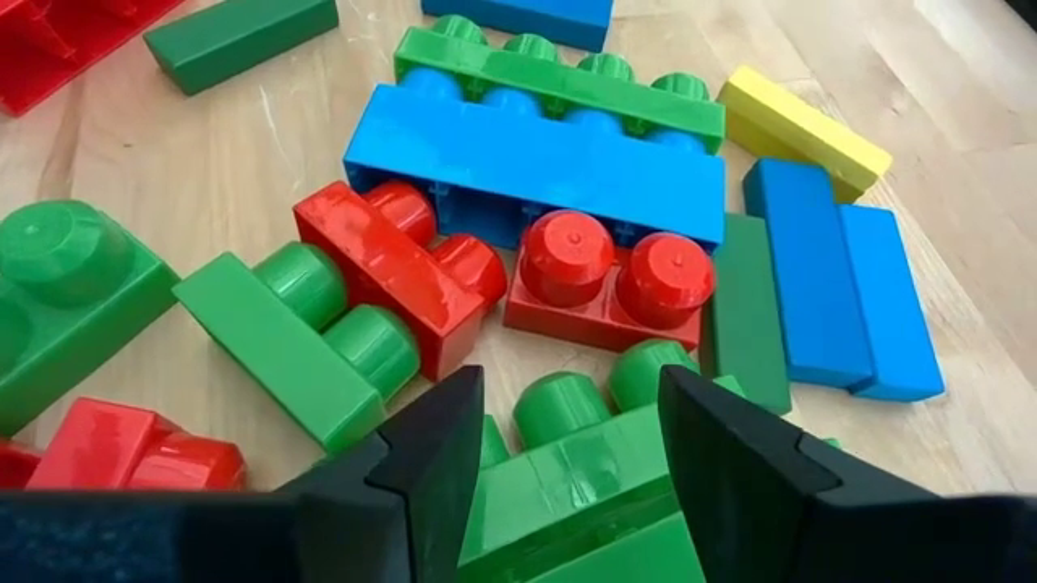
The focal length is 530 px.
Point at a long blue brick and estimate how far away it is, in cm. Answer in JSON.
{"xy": [786, 187], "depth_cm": 20.6}
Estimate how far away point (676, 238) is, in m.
0.162
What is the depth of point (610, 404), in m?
0.172
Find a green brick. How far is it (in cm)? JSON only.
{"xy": [85, 280], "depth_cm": 14.5}
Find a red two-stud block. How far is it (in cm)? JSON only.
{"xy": [438, 285], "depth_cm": 15.1}
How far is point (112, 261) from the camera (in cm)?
15.0
